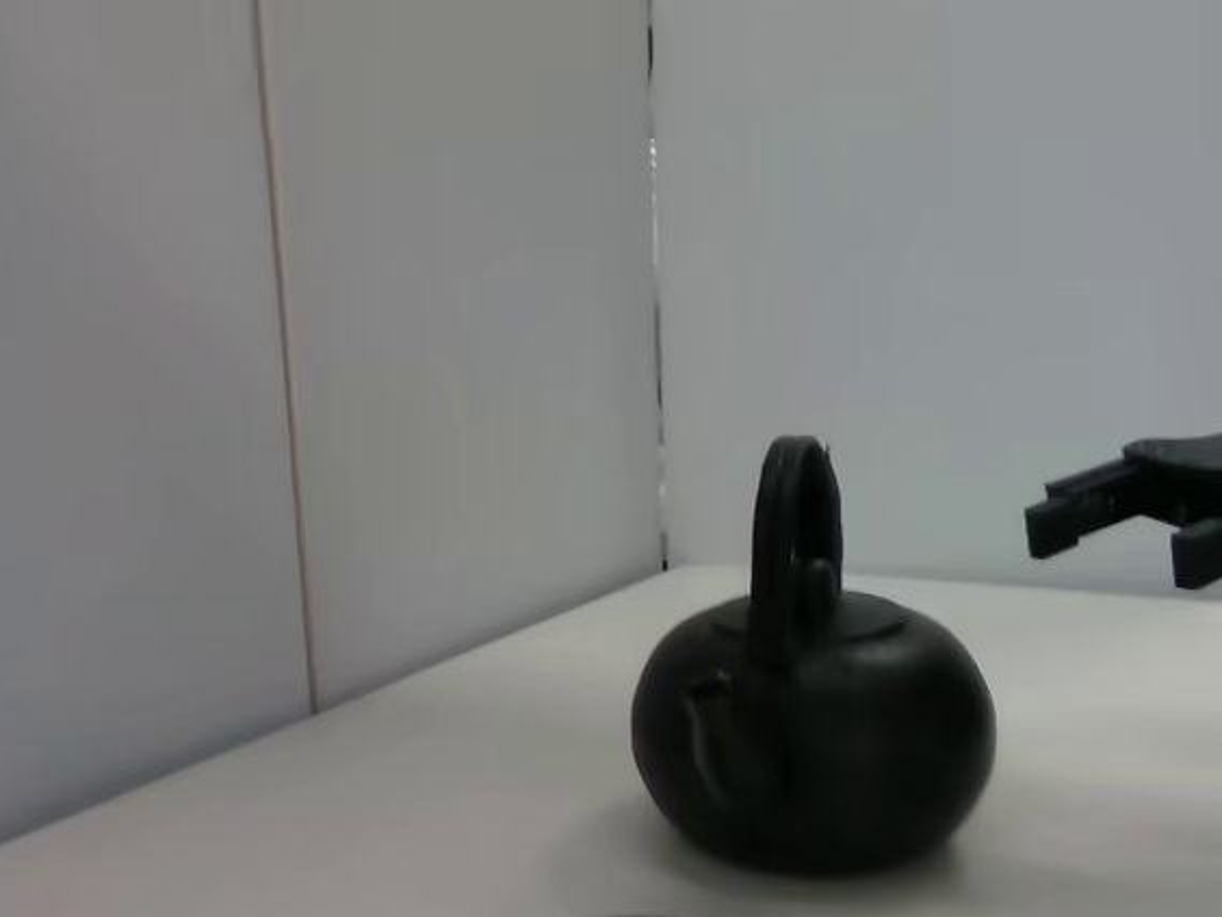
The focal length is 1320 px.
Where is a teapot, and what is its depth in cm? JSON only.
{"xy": [817, 727], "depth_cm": 44.8}
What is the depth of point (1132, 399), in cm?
83.2
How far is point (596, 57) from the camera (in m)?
0.893
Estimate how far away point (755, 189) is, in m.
0.930
